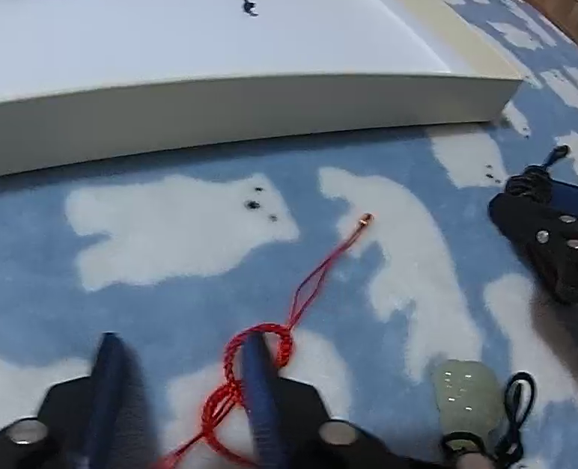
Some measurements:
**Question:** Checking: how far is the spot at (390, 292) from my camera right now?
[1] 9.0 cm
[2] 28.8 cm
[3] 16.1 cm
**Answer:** [3] 16.1 cm

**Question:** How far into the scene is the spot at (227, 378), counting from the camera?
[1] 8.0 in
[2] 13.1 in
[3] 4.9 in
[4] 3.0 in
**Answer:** [3] 4.9 in

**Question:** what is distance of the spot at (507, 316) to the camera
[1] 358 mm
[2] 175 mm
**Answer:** [2] 175 mm

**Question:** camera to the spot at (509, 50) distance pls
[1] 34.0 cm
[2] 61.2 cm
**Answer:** [1] 34.0 cm

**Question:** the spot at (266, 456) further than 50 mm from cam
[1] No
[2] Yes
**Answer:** [2] Yes

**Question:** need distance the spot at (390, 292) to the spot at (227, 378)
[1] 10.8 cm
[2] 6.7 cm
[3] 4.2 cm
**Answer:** [2] 6.7 cm

